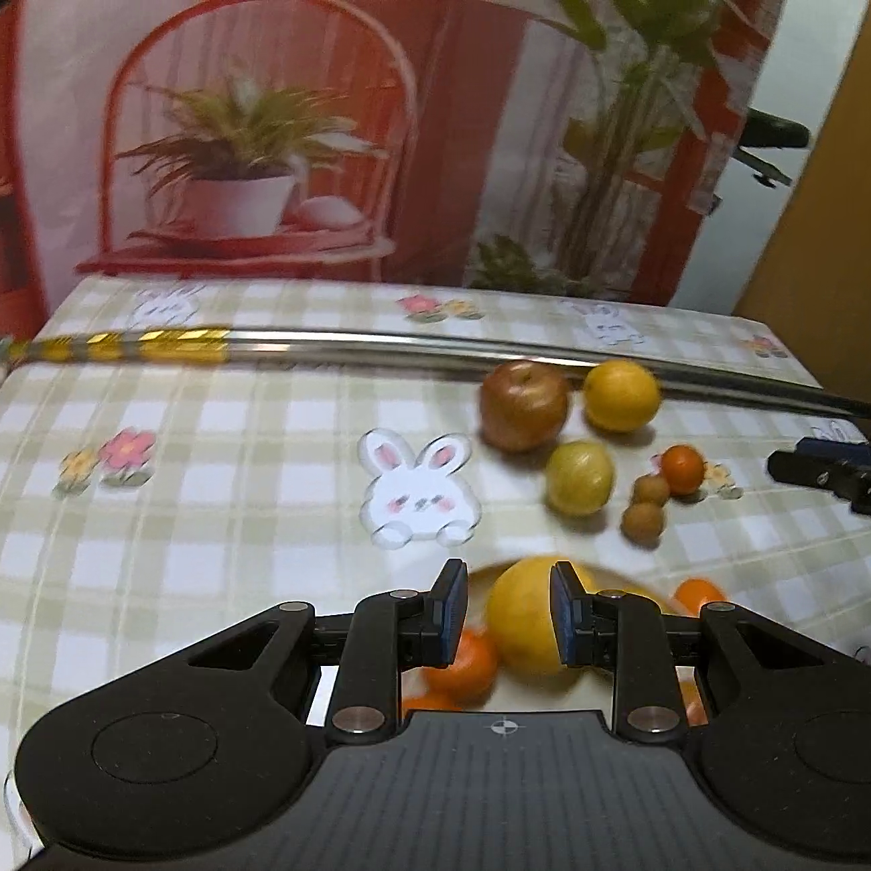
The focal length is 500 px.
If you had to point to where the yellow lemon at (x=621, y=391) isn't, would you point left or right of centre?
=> left
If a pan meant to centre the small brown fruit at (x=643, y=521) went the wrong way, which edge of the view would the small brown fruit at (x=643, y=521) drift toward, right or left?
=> right
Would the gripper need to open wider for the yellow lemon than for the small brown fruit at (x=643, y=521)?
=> yes
